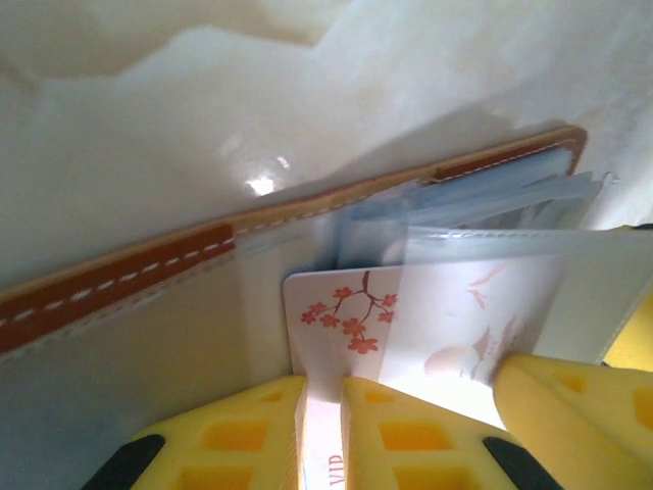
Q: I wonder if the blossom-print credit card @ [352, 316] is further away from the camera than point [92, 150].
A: yes
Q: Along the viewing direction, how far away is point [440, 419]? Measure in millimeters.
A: 70
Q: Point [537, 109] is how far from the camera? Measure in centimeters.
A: 9.5
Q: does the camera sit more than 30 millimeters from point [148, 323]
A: yes
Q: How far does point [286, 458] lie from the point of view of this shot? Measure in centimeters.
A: 6.1
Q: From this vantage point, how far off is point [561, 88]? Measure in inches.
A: 3.8
